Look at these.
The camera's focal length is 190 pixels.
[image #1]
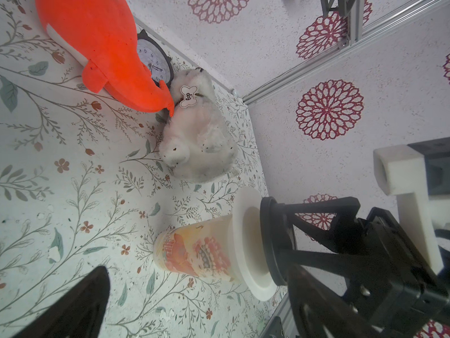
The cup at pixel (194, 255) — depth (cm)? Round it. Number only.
25
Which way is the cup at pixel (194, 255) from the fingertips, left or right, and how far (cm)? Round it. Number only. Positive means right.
-1
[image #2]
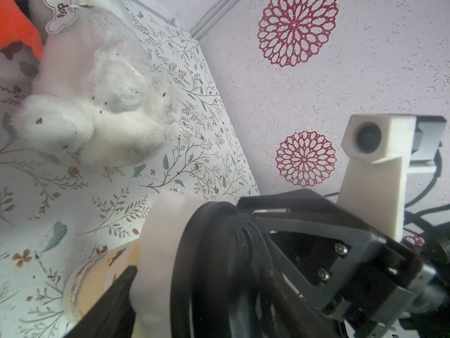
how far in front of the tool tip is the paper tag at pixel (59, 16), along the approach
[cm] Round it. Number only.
17
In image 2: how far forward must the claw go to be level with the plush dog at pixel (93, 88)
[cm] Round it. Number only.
10
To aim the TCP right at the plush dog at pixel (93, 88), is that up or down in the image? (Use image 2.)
up
